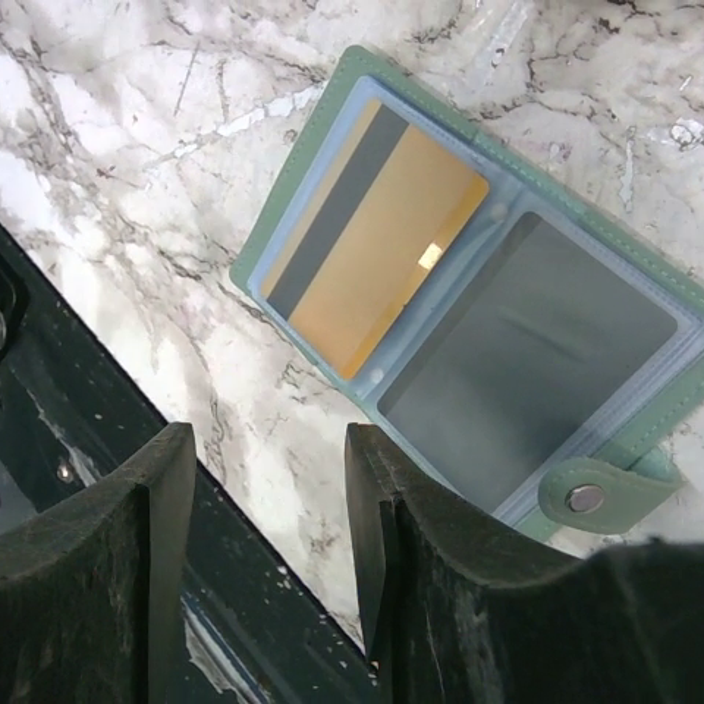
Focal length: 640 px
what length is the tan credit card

Roughly 8.5 cm

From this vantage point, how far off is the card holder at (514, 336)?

Roughly 19.7 cm

